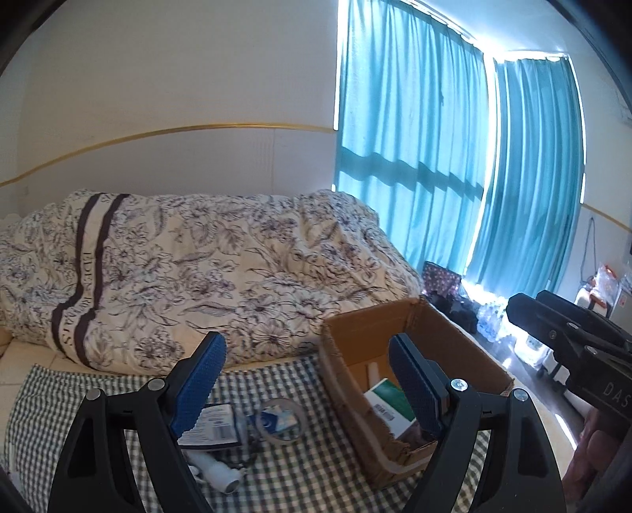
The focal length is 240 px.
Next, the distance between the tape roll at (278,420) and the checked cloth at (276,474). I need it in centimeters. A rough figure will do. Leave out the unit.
10
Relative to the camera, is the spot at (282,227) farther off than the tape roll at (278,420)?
yes
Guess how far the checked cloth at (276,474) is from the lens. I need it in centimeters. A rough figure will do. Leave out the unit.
28
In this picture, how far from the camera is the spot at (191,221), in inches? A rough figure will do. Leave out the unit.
27
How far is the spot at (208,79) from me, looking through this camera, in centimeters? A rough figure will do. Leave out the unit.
84
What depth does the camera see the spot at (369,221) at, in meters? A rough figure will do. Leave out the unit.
0.86
